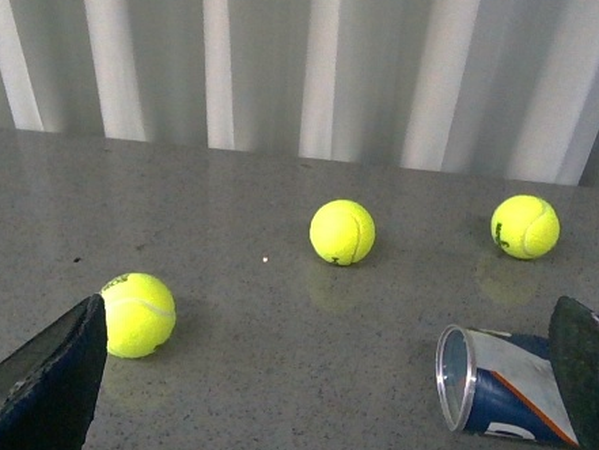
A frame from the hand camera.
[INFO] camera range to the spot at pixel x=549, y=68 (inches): 27.1
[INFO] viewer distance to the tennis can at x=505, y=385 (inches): 15.1
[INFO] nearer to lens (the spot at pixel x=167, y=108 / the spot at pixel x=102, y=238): spot at pixel x=102, y=238
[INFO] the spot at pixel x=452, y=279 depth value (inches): 22.3
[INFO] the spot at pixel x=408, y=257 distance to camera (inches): 23.4
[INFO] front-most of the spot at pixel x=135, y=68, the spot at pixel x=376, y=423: spot at pixel x=376, y=423
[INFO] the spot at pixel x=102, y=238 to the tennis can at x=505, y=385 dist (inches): 16.4
